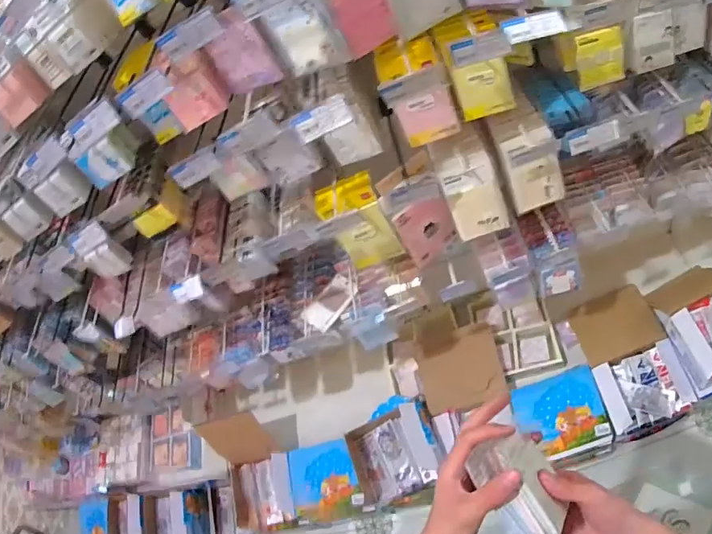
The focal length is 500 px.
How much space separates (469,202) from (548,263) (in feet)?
1.00

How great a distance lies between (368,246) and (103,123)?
564 millimetres

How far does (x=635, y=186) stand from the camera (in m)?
1.01

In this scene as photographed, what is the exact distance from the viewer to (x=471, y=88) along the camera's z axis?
69.9 cm

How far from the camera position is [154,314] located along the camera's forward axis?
1.15 meters

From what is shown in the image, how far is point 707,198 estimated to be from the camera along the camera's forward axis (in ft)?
3.11

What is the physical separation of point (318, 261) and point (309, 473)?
2.252 feet

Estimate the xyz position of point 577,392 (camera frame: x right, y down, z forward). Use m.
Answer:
(0.598, 0.348, 1.225)

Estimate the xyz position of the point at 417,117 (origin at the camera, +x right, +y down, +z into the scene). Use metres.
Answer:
(0.088, -0.228, 0.730)

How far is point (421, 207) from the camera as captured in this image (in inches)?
34.30

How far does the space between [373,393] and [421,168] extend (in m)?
0.97

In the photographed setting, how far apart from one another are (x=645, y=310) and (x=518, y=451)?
1029 mm

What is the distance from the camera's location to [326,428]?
1.61 meters

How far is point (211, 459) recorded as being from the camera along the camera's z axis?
1.65 meters

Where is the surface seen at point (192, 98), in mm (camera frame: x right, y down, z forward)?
(-247, -242, 666)

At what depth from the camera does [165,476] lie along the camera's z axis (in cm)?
169.7

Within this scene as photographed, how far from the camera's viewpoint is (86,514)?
1862 mm

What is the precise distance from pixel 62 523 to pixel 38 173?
2249 millimetres
